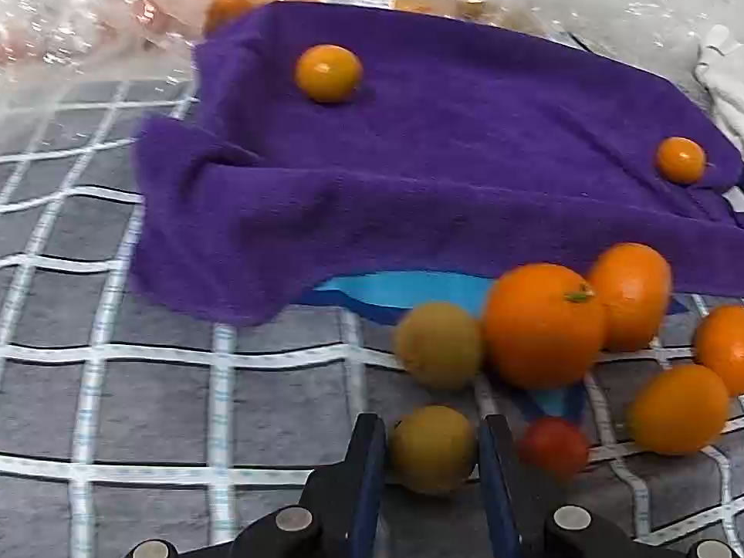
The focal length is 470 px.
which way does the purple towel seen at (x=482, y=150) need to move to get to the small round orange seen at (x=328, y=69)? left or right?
left
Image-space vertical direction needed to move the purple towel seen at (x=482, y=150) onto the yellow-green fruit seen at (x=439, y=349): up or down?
down
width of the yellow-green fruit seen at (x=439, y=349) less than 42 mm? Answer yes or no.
Yes.
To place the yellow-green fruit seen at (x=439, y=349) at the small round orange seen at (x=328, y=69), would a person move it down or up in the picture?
up
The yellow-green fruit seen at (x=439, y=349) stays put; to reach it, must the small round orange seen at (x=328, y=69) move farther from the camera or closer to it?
closer
